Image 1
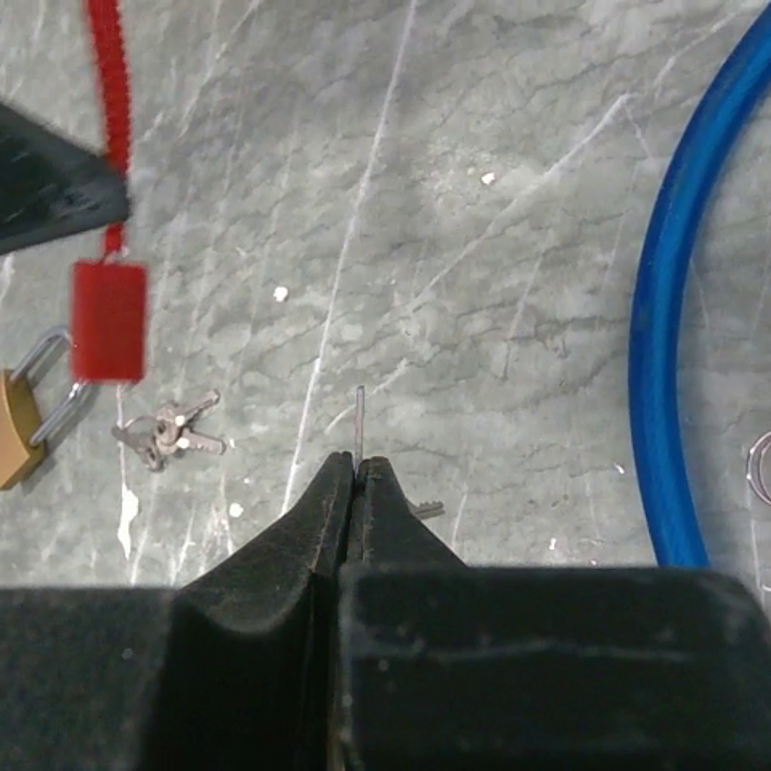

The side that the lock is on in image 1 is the left.
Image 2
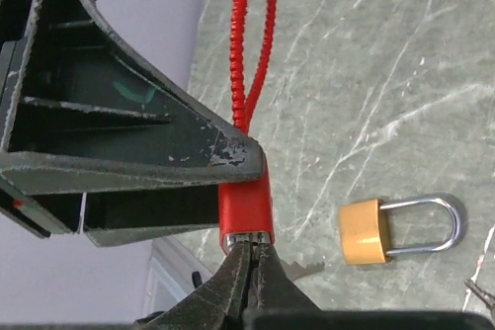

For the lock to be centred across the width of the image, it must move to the left.
